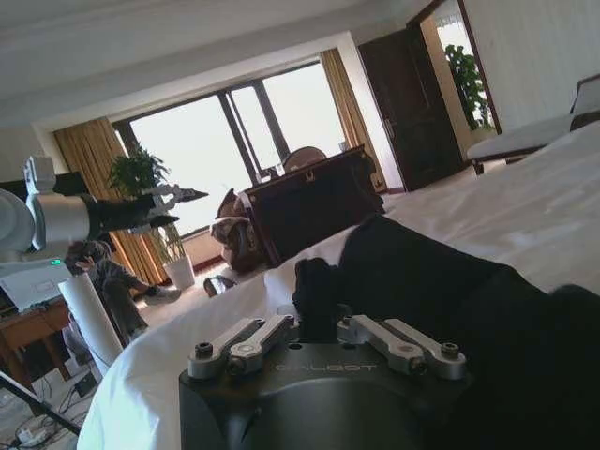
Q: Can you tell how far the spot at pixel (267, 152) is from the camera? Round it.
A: 16 ft
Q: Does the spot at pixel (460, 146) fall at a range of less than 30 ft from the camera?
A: Yes
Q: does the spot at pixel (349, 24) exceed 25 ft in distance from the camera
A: No
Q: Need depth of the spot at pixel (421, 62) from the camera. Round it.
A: 15 ft
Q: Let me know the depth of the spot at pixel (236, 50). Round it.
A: 13 ft
